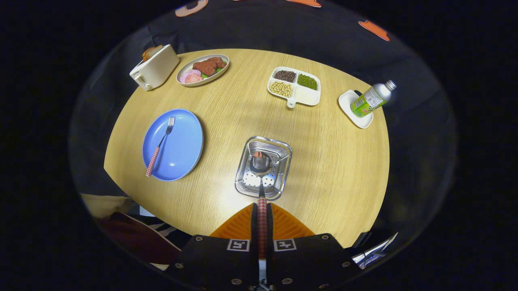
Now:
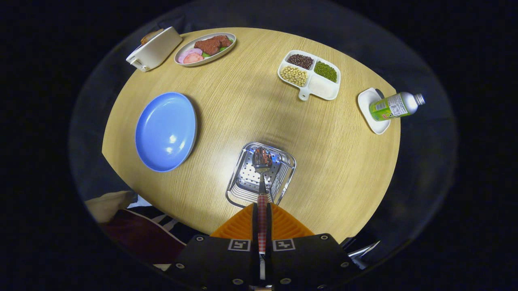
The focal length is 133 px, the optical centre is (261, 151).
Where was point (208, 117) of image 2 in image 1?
[211, 129]
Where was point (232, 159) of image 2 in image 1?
[235, 165]
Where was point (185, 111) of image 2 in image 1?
[191, 125]
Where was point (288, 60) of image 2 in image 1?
[274, 76]
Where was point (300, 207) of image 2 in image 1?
[305, 203]
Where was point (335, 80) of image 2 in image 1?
[316, 88]
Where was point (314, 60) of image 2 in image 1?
[296, 74]
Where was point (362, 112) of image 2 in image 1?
[344, 112]
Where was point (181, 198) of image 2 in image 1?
[188, 206]
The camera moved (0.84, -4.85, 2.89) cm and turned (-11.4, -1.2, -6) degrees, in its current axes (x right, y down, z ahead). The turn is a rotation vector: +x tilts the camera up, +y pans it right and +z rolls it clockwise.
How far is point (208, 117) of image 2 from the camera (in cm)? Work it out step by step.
Match in image 1: (211, 129)
Lens distortion: too large to triangulate
Depth by eye ≈ 25.4 cm
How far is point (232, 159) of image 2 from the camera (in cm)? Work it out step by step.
Match in image 1: (235, 165)
Lens distortion: small
Without the rotation = (235, 165) rotated by (11.4, 1.2, 6) degrees = (238, 136)
Parallax in y = 136 − 159 = -23 px
Pixels from centre = 136 − 151 = -15 px
Depth = (focal length × move down − pixels from centre × move ahead) / parallax = (133 × (-4.85) − (-15) × 2.89) / (-23) = (-645.05 − (-43.35)) / (-23) = -601.7 / (-23) = 26.2 cm
